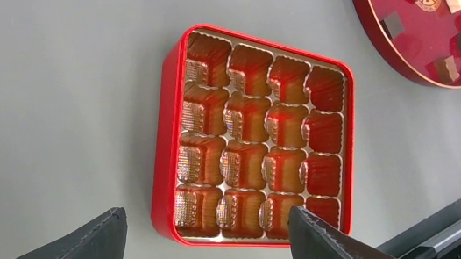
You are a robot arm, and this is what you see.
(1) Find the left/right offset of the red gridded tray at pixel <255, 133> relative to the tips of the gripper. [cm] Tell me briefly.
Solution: Just about 4.6 centimeters to the right.
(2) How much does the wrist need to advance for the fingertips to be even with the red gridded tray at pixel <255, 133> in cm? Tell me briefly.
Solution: 15.9 centimeters more.
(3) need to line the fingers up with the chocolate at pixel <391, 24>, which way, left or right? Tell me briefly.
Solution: Looks like right.
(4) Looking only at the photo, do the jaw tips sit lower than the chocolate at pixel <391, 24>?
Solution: Yes.
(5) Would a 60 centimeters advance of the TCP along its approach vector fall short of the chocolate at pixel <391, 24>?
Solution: No.
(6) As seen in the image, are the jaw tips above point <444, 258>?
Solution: Yes.
